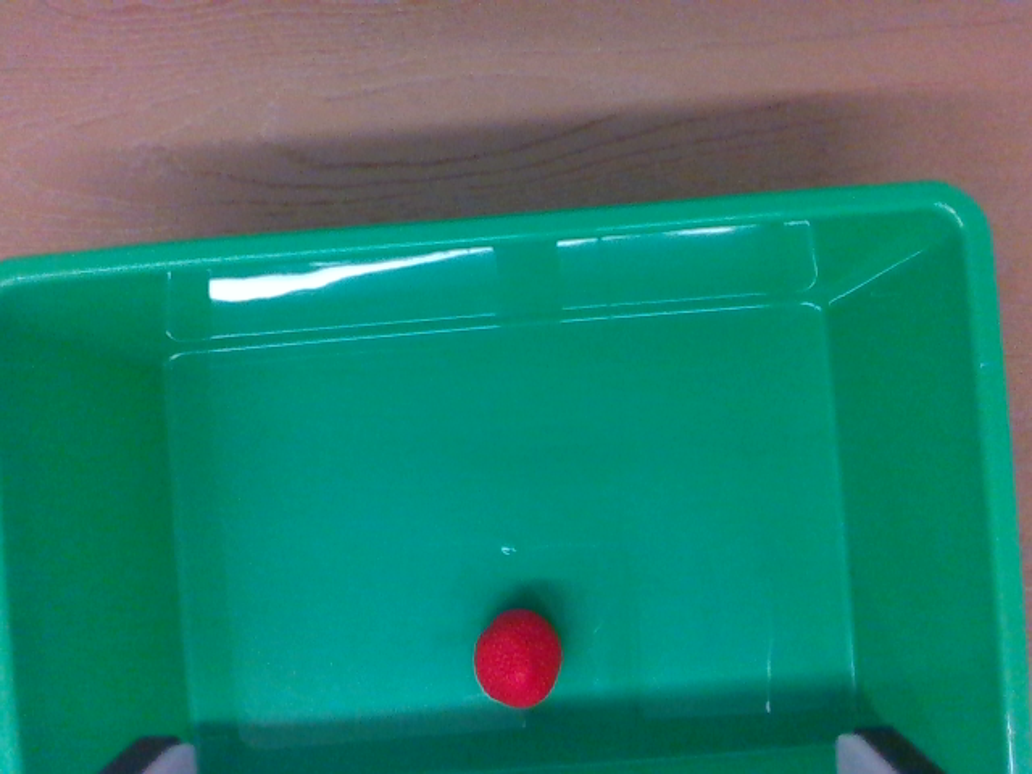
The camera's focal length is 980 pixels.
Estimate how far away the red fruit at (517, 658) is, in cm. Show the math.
Actual size ≈ 2.8 cm
Edge pixels: (497, 700), (538, 616)
Size in the image = sqrt((538 - 497)^2 + (700 - 616)^2) = 93 px
Depth = focal length * actual size / size in the image = 980 * 2.8 / 93 = 29.5 cm
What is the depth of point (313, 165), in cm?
31.8
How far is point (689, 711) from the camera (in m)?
0.320
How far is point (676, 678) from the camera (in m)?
0.319
